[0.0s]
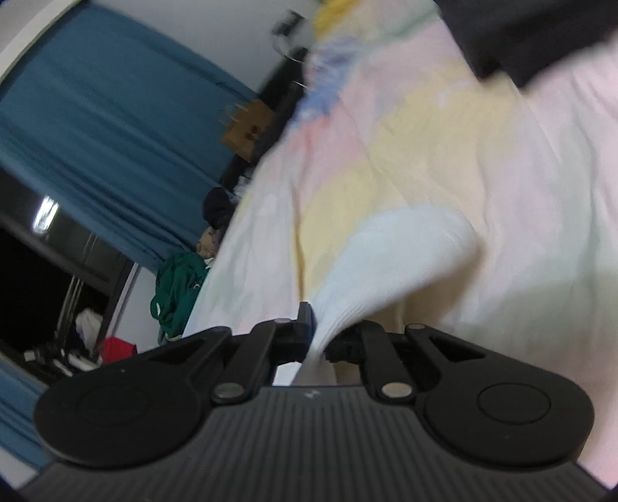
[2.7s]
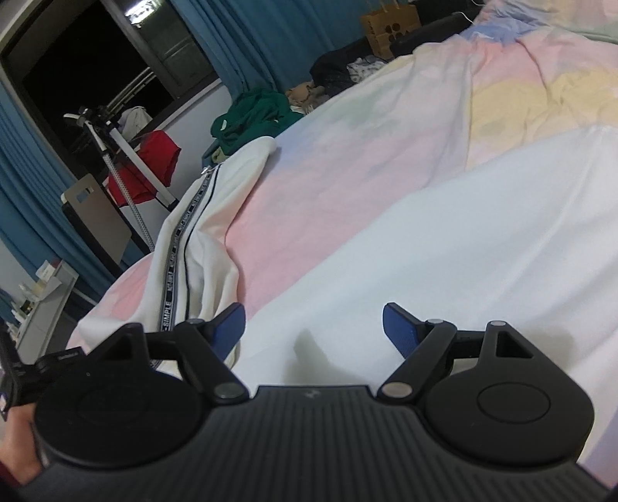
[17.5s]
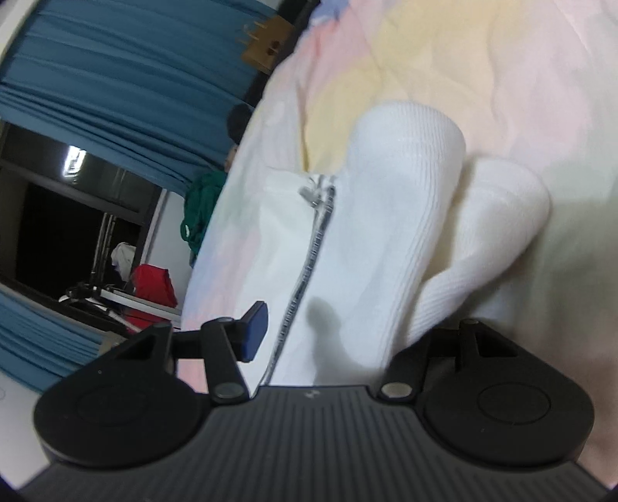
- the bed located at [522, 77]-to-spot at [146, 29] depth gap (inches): 41
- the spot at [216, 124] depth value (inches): 59
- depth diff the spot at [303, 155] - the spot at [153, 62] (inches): -35
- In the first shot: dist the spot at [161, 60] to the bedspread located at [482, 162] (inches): 80
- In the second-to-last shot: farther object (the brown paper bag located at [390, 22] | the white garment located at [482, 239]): brown paper bag
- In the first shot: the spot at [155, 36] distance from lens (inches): 54
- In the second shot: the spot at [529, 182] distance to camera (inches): 8
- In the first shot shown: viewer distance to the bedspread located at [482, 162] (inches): 8
